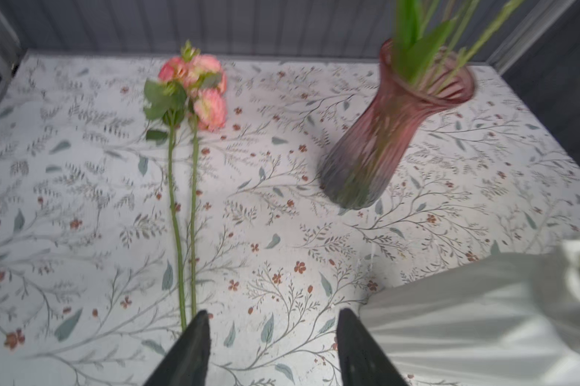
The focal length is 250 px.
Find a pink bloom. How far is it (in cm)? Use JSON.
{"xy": [210, 105], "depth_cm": 41.2}
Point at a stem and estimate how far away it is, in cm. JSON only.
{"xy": [171, 148], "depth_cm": 39.9}
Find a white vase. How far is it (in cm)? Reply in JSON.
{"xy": [503, 322], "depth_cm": 14.9}
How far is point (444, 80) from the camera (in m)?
0.251
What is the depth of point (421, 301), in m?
0.216
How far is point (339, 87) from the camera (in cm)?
55.2
